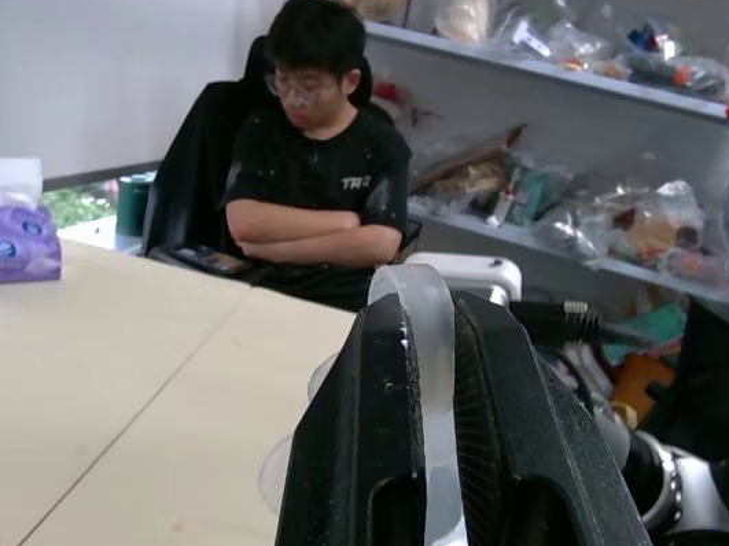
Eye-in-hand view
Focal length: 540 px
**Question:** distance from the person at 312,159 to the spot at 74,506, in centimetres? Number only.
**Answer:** 86.4

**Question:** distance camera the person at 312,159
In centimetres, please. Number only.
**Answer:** 113.0

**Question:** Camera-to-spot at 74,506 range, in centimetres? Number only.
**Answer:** 36.6

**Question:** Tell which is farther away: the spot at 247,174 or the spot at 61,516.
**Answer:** spot at 247,174

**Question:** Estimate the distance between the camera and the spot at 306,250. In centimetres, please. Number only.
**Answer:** 111.9

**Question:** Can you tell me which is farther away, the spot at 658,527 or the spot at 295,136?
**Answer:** spot at 295,136

